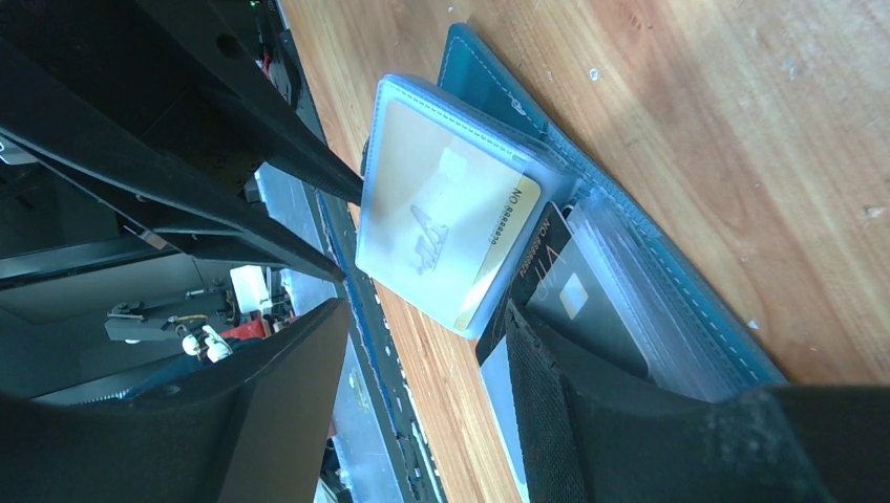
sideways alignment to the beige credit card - Right: 0.009 metres
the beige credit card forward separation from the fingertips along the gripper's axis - 0.026 metres
